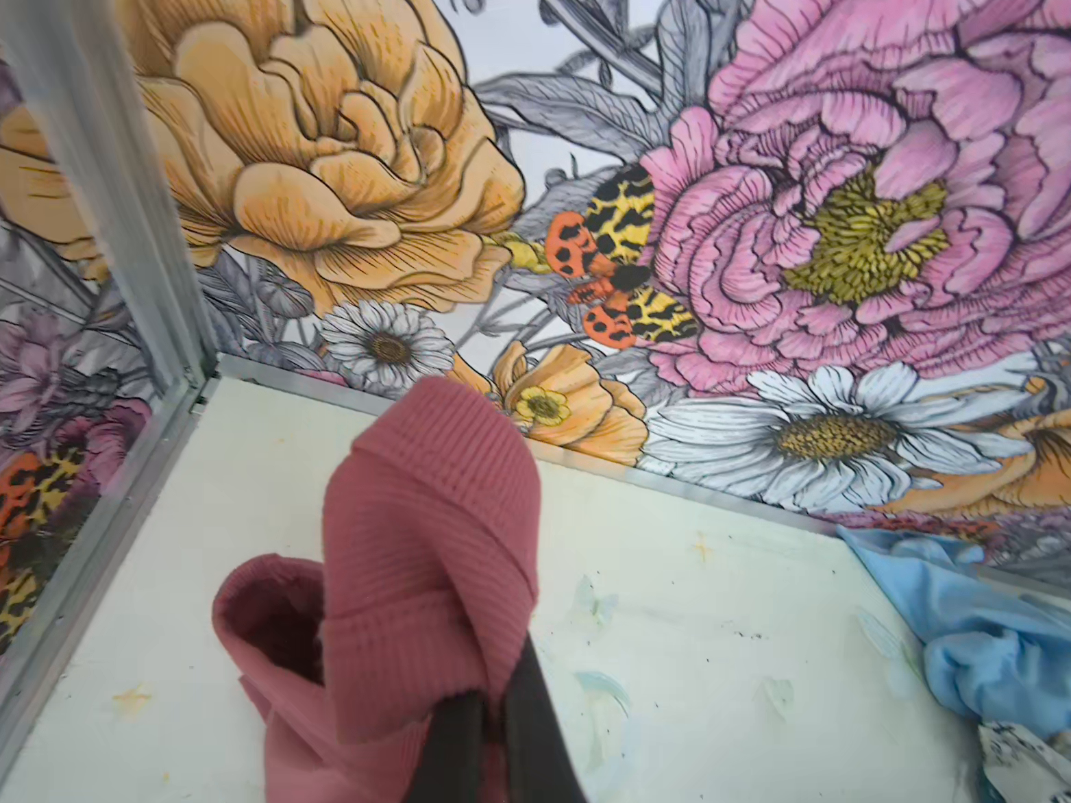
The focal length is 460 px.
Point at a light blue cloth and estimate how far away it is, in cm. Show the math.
Pixel: (1024, 663)
Edge pixels: (954, 710), (1025, 598)
Size in pixels = sqrt((1025 - 954)^2 + (710 - 598)^2) = 133 px
True size ≈ 13.8 cm
Distance = focal length * true size / size in pixels = 460 * 13.8 / 133 = 47.7 cm
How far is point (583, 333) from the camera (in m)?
0.400
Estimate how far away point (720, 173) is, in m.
0.283
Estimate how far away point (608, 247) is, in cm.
33.4
